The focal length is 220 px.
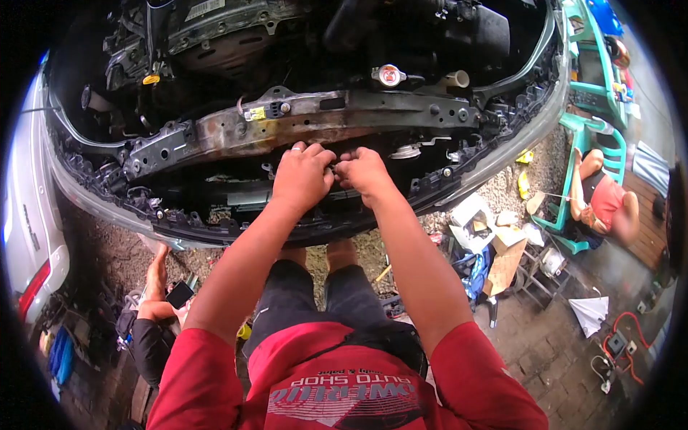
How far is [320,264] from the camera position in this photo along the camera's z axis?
4.532ft

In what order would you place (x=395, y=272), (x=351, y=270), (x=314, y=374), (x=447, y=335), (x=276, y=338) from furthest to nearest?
(x=351, y=270) > (x=276, y=338) > (x=395, y=272) > (x=447, y=335) > (x=314, y=374)

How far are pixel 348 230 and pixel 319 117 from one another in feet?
0.78

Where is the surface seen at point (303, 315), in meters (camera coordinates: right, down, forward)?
(-0.107, 0.265, 0.539)

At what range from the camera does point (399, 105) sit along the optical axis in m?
0.38

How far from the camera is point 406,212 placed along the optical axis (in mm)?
351

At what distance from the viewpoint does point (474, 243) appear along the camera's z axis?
1.42 metres

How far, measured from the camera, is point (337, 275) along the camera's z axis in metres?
0.73

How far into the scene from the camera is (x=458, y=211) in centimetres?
134.2

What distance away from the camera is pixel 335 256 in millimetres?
913

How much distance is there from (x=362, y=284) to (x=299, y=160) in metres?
0.48

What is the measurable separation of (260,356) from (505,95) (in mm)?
904

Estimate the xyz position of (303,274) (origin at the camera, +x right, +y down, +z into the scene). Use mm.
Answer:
(-132, 195, 699)

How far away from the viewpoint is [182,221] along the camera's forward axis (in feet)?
1.28

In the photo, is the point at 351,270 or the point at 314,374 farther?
the point at 351,270

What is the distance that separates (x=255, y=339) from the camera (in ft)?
1.55

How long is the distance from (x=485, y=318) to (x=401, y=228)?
1.85m

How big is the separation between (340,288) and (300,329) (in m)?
0.24

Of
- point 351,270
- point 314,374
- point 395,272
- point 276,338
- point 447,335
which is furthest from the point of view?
point 351,270

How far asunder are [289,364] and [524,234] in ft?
6.24

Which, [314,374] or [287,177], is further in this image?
[287,177]

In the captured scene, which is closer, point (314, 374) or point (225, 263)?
point (314, 374)

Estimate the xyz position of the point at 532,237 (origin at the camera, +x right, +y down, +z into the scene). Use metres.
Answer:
(1.622, 0.191, 1.389)
